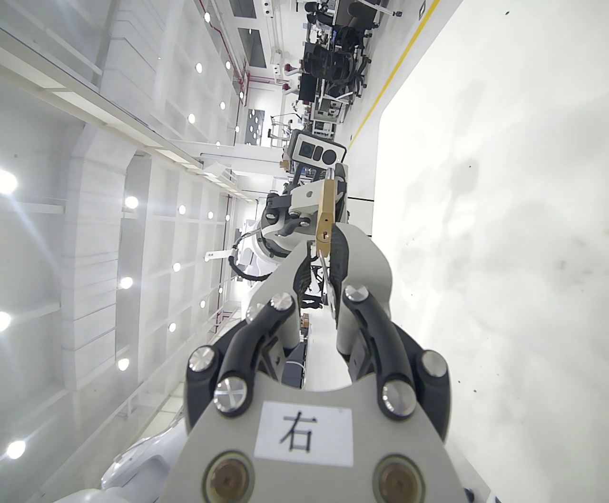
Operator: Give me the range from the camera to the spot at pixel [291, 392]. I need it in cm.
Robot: 6.1 centimetres
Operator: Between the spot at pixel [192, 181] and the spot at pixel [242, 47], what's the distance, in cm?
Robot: 420.7 centimetres
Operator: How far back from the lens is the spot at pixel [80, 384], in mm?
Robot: 2838 millimetres
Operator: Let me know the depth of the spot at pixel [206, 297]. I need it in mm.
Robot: 6299 millimetres
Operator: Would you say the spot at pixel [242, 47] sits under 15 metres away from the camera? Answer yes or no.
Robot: Yes
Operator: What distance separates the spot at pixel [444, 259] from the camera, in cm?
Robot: 31.6 centimetres
